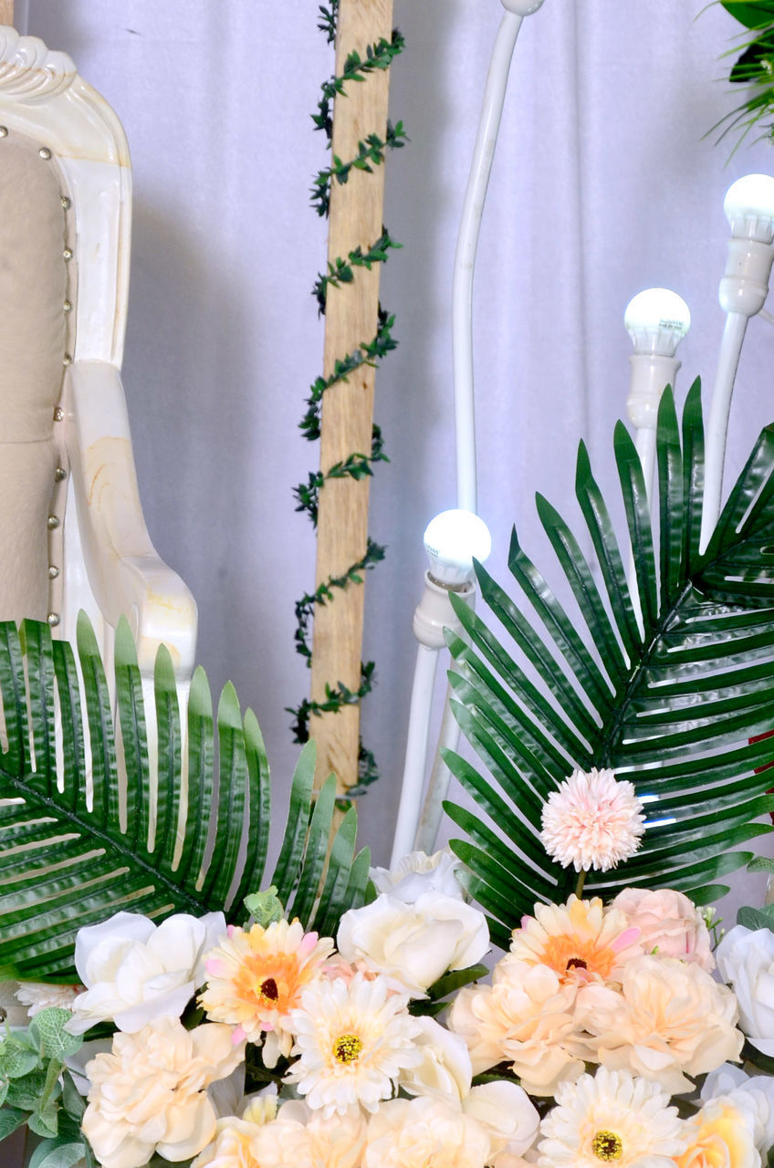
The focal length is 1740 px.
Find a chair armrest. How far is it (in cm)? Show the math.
Position in the image: (121, 522)
Edge pixels: (75, 363), (180, 676)
Size in pixels = √((180 - 75)² + (676 - 363)²) = 330 px
Physical size ≈ 36.8 cm
Depth = focal length × physical size / size in pixels = 1740 × 36.8 / 330 = 194.0 cm
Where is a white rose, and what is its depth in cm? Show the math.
Position in the image: (141, 968)
Edge pixels: (73, 1005), (224, 922)
Size in pixels = √((224 - 73)² + (1005 - 922)²) = 172 px
Physical size ≈ 10.9 cm
Depth = focal length × physical size / size in pixels = 1740 × 10.9 / 172 = 110.3 cm
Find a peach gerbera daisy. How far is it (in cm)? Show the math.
Position in the image: (263, 981)
Edge pixels: (235, 1039), (298, 921)
Size in pixels = √((298 - 235)² + (1039 - 921)²) = 134 px
Physical size ≈ 8.3 cm
Depth = focal length × physical size / size in pixels = 1740 × 8.3 / 134 = 107.8 cm
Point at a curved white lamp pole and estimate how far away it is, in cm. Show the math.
Position in the image: (429, 629)
Edge pixels: (394, 863), (457, 509)
Size in pixels = √((457 - 394)² + (863 - 509)²) = 360 px
Physical size ≈ 37.3 cm
Depth = focal length × physical size / size in pixels = 1740 × 37.3 / 360 = 180.3 cm
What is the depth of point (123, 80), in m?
2.593
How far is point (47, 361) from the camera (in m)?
2.069
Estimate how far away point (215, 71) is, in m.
2.619
